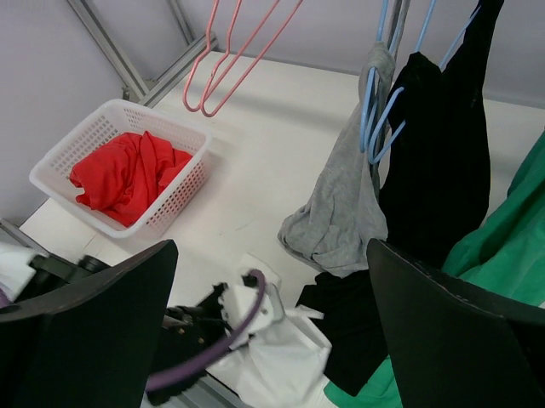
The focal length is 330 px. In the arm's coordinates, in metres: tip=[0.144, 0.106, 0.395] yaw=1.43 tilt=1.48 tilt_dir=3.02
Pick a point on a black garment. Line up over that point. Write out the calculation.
Black garment: pixel (351, 323)
Going straight down, the gripper lands at: (329, 371)
Gap right in the image ~ 0.037 m
Gap up in the image ~ 0.061 m
Image right, in the arm's axes = (cos(yaw), sin(yaw)) = (cos(1.43), sin(1.43)) = (0.140, 0.990)
Image up, in the arm's axes = (-sin(yaw), cos(yaw)) = (-0.990, 0.140)
Move = gap right * image right + gap up * image up = 0.037 * (0.140, 0.990) + 0.061 * (-0.990, 0.140) = (-0.055, 0.045) m
Goal = tip + move = (0.144, 0.106) + (-0.055, 0.045) = (0.089, 0.151) m
Distance to move = sqrt((-0.055)**2 + 0.045**2) = 0.071 m
Lined up before moving (within 0.02 m)? 0.071 >= 0.02, so no
